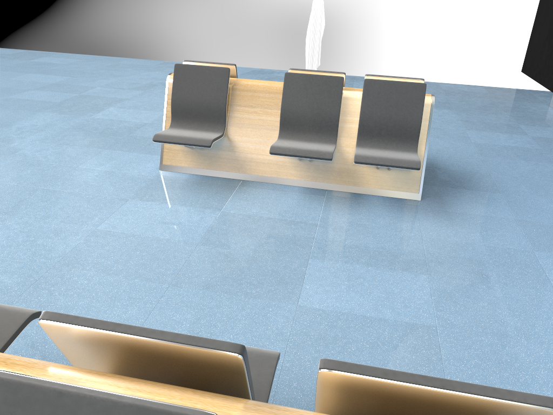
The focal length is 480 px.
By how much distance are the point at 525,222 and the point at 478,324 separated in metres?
1.47

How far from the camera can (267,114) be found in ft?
13.4

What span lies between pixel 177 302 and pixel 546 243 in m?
2.57

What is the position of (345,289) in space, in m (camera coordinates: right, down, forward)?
(0.40, 0.48, 2.77)

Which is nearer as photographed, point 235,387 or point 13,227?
point 235,387

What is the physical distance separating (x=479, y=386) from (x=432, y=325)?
1.63 meters

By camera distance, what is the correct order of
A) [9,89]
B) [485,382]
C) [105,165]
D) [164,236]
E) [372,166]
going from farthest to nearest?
[9,89], [105,165], [372,166], [164,236], [485,382]

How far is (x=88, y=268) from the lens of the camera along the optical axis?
285 cm

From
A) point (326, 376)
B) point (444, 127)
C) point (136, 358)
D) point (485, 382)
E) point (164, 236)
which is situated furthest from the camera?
point (444, 127)

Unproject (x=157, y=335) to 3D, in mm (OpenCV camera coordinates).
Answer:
(-263, 283, 1063)

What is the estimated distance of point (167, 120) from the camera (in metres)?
4.23

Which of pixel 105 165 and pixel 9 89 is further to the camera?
pixel 9 89

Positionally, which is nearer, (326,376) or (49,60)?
(326,376)

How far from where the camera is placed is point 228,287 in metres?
2.74

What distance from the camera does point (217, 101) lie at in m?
4.07

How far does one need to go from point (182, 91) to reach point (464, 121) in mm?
3871

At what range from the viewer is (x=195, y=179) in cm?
414

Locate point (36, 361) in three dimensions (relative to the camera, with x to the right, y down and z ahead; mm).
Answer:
(-568, 365, 1133)

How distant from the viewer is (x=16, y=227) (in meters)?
3.26

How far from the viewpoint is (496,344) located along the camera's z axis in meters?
2.40

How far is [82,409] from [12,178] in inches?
144

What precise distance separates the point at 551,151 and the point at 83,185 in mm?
4811

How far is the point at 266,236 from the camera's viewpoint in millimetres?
3292
